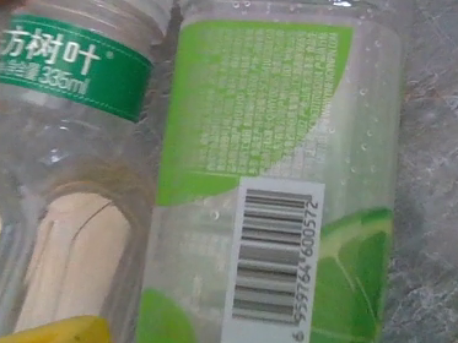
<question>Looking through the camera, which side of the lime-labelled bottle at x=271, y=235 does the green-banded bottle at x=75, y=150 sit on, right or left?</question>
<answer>left</answer>
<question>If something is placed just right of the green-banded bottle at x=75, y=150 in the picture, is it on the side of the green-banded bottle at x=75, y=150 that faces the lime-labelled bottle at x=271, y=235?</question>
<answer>yes</answer>
